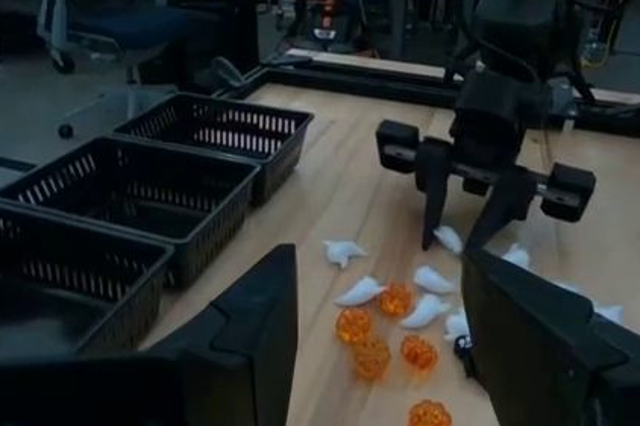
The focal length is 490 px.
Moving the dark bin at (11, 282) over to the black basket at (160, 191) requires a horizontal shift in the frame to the right.
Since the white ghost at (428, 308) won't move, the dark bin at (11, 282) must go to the right in the image to meet it.
